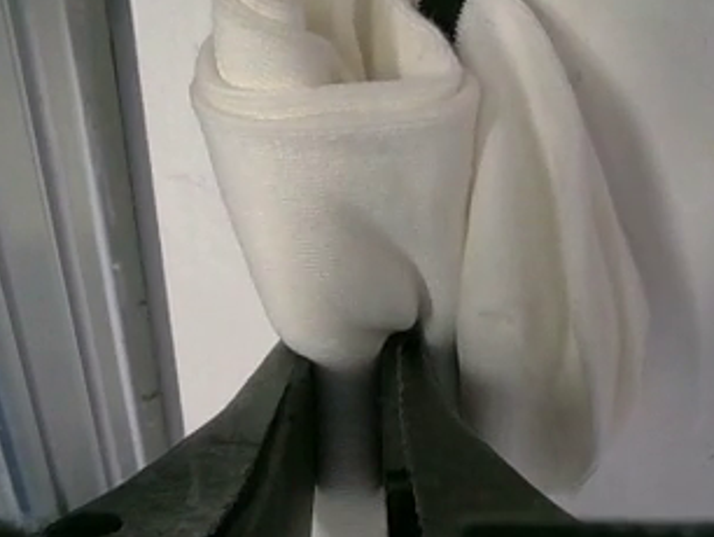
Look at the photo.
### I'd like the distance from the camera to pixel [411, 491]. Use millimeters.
84

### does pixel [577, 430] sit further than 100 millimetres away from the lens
Yes.

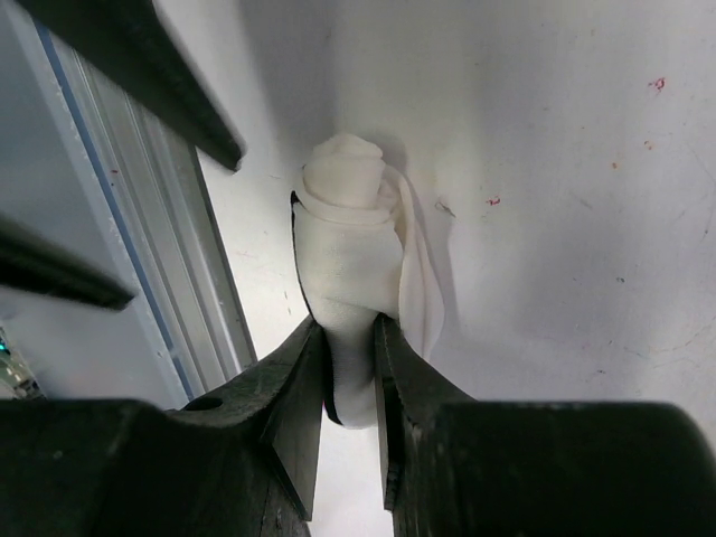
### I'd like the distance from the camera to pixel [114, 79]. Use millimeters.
81

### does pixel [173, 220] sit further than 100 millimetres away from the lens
Yes.

